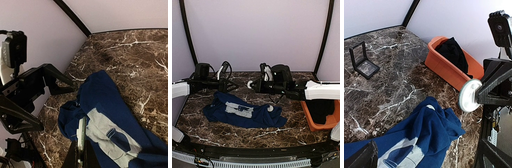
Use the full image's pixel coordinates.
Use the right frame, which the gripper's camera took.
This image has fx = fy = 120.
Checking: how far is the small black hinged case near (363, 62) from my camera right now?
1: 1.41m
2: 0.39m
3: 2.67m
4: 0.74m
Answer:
2: 0.39m
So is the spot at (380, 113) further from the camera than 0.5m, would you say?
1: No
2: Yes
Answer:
1: No
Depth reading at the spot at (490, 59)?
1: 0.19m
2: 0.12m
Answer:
1: 0.19m
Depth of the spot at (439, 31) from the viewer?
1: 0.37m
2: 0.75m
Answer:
2: 0.75m
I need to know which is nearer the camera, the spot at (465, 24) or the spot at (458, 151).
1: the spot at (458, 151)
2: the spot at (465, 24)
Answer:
1: the spot at (458, 151)
